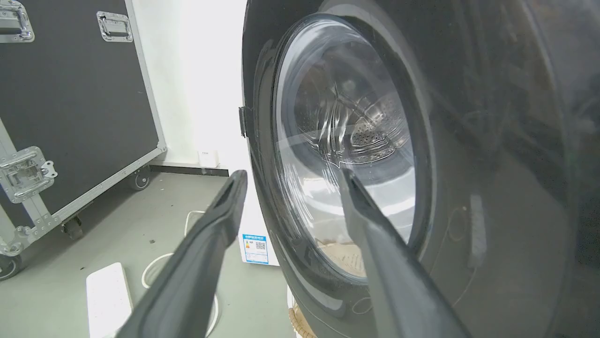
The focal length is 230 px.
How much farther than the black wheeled flight case seen at <70, 94> is point <129, 194> from the camera? [millimetres] Roughly is fine. Leave out the unit. Answer: 389
Point <63, 26> — depth? [millimetres] Roughly is fine. Leave out the unit. Answer: 667
Now determine: point <44, 276> or point <119, 42>, which is farther from the camera? Answer: point <119, 42>
Point <131, 154>: less than 2000 millimeters from camera? Answer: yes
What distance is point <57, 152> from the camera at? [millimetres] Roughly is fine. Leave out the unit. Answer: 682
Depth estimate for point <51, 113>, please. [millimetres] Roughly is fine. Leave out the unit. Answer: 656
